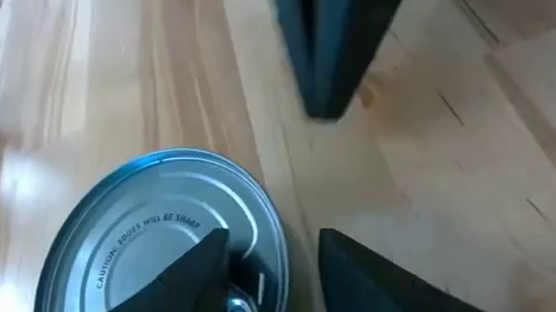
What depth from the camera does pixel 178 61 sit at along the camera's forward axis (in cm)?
19.4

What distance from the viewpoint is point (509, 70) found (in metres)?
0.143

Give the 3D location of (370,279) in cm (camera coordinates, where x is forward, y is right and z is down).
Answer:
(7.4, 1.7, 2.4)

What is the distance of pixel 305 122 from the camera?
0.155 m

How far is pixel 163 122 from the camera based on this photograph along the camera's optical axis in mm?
178

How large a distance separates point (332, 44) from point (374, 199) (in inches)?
2.07

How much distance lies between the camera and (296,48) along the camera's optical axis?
0.416 feet

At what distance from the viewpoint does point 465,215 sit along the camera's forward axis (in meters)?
0.122

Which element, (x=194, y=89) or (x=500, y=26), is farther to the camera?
(x=194, y=89)

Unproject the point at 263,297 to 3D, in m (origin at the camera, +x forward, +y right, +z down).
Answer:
(0.099, -0.004, 0.037)

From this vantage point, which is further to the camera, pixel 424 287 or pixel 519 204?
pixel 519 204

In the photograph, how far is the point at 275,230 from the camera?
0.106 metres

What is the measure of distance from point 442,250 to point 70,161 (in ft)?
0.551

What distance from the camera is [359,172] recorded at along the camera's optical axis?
13.9cm

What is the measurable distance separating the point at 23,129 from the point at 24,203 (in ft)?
0.166

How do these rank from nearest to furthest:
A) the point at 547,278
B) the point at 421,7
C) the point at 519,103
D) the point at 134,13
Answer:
the point at 547,278
the point at 519,103
the point at 421,7
the point at 134,13

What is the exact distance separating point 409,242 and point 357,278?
5.0cm
